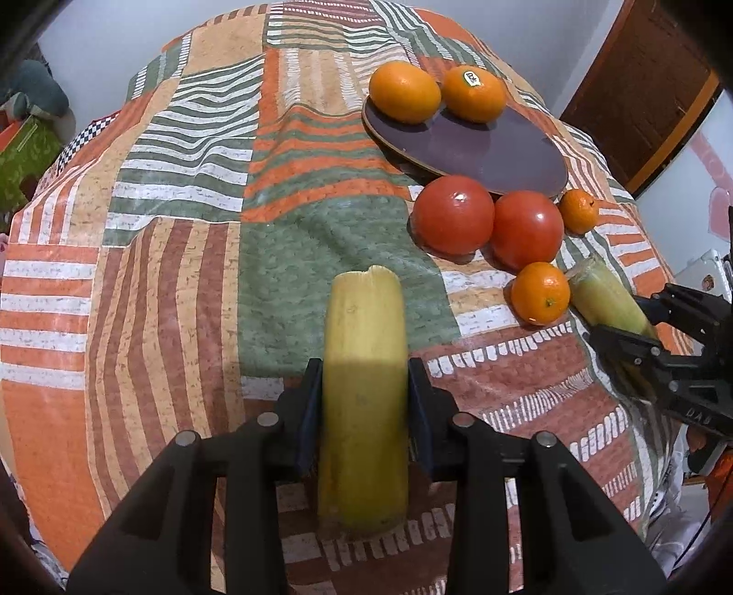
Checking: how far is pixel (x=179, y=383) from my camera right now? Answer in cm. 10.2
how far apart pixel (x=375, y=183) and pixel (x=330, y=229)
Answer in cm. 4.4
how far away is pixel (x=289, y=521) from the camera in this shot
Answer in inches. 3.2
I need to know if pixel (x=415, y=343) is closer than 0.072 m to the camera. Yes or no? No.
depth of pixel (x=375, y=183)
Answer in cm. 16.9
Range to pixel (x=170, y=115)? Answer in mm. 188
